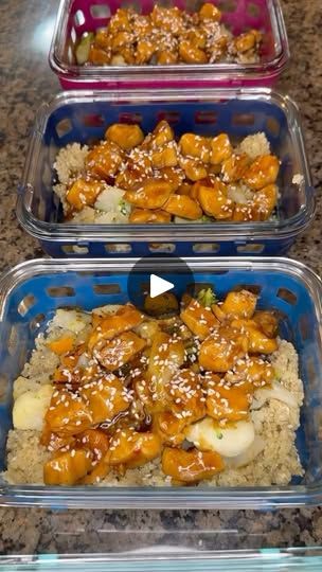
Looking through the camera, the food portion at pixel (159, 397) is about 549 mm away.
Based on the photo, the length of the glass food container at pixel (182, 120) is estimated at 204 mm.
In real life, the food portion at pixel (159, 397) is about 176 mm long.
